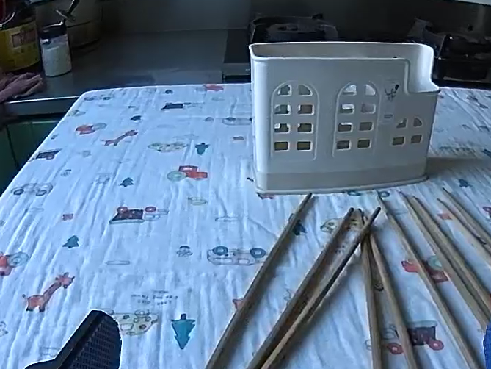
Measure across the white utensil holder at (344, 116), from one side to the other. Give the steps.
Actual size ≈ 15.7 cm
Edges: (343, 42), (348, 190)
Size in the image = √((348 - 343)² + (190 - 42)²) = 148 px
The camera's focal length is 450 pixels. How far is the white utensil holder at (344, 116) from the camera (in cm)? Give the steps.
Depth = focal length · actual size / size in the image = 450 · 15.7 / 148 = 47.7 cm
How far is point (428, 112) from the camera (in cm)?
46.3
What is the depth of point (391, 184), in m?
0.490
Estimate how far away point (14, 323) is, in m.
0.293
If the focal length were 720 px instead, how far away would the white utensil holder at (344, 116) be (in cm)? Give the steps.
Depth = focal length · actual size / size in the image = 720 · 15.7 / 148 = 76.4 cm
